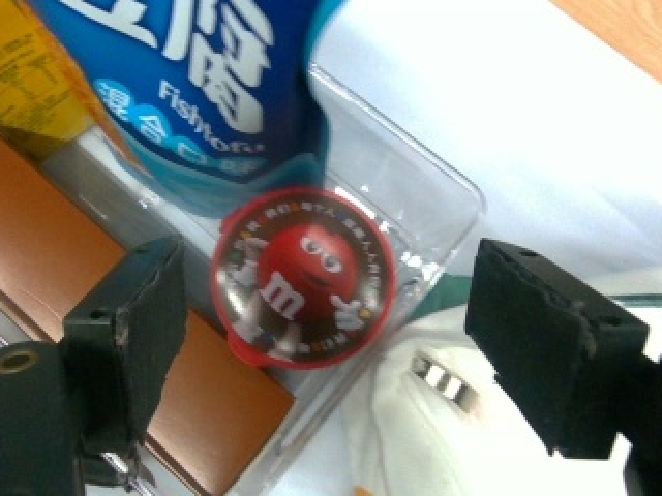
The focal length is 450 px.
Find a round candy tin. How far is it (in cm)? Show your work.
Location: (303, 273)
Edges: (212, 277), (394, 277)
Size in pixels = 394 - 212 = 182 px
Physical size ≈ 6.1 cm
Depth = focal length * physical size / size in pixels = 450 * 6.1 / 182 = 15.1 cm
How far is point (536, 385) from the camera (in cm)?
7.7
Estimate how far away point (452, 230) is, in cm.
24.4
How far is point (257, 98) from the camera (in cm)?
10.9
